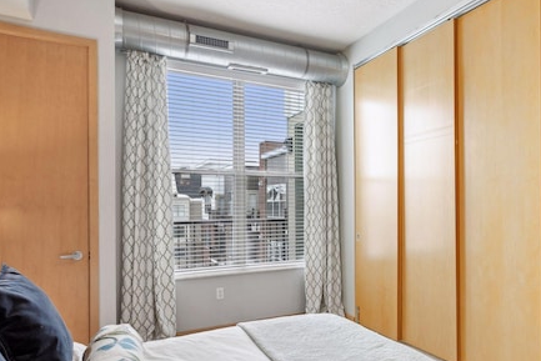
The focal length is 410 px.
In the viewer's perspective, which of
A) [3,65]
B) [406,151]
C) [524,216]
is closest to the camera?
[524,216]

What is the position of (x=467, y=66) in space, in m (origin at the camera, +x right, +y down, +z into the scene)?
(1.42, -0.81, 2.86)

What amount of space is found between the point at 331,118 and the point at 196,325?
2519mm

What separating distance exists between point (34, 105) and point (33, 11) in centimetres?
61

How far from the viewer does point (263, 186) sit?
4309mm

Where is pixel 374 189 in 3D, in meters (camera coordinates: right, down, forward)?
(0.99, 0.09, 3.81)

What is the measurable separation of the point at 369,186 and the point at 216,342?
2465 mm

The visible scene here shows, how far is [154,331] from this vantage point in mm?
3581

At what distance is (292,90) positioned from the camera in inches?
176

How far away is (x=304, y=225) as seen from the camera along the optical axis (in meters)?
4.32

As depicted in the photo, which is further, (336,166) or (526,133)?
(336,166)

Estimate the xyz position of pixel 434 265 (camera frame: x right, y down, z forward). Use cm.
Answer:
(130, 67, 307)

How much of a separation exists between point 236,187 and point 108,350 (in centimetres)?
279

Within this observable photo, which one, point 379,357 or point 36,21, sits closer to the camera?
point 379,357

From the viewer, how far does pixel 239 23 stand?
3.88 m

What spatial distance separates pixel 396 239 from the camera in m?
3.47

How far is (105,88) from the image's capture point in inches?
123

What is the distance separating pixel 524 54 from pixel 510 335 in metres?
1.78

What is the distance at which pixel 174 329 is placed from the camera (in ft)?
11.9

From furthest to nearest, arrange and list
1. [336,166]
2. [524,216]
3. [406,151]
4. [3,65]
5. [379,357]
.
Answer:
[336,166] → [406,151] → [3,65] → [524,216] → [379,357]

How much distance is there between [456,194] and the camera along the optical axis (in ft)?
9.48

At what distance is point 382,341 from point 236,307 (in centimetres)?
255

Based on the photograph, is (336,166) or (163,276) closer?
(163,276)
